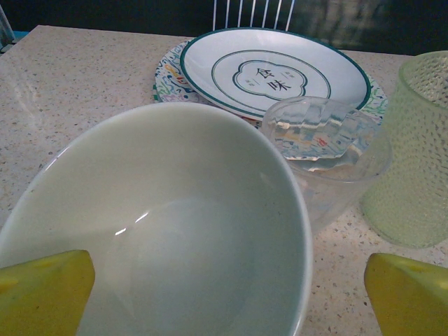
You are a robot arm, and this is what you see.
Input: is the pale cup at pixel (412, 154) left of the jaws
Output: No
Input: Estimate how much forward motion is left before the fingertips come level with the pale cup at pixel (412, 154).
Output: 7.6 centimetres
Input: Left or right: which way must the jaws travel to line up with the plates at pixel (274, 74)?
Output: Right
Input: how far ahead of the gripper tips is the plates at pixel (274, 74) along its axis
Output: 26.2 centimetres
